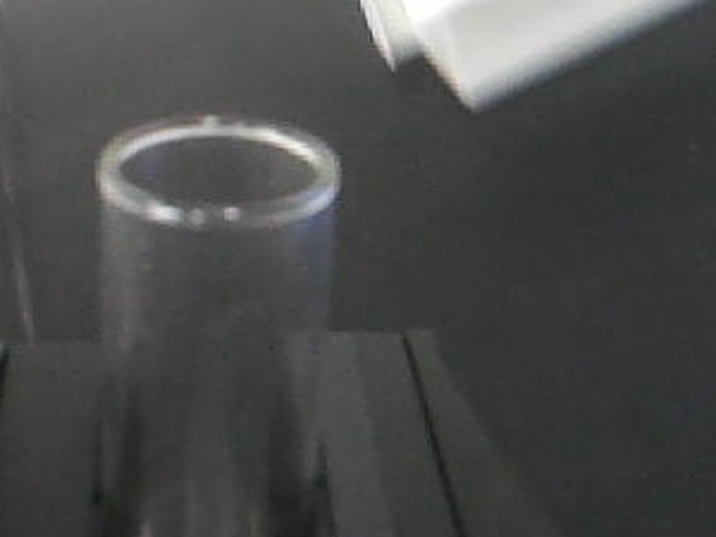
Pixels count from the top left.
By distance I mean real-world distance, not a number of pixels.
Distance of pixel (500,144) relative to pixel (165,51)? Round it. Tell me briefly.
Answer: Pixel (500,144) lies at a distance from pixel (165,51) of about 7in.
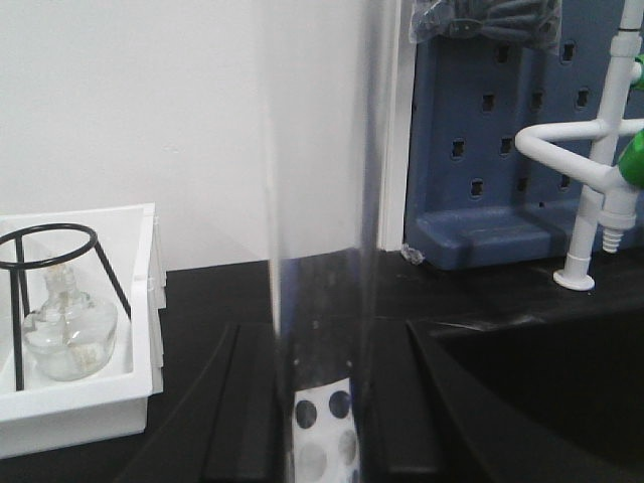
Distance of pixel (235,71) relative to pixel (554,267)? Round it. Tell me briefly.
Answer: Pixel (235,71) lies at a distance from pixel (554,267) of about 17in.
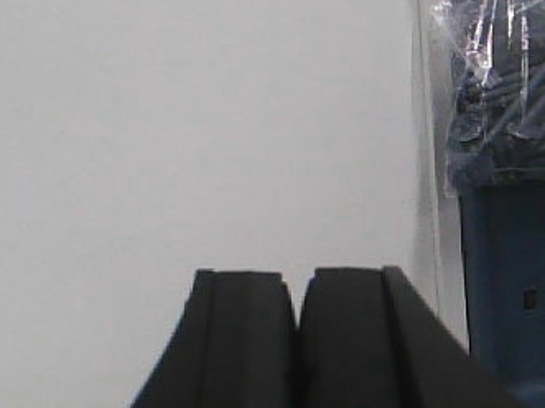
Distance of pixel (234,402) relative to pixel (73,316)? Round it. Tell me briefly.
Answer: Pixel (234,402) lies at a distance from pixel (73,316) of about 28in.
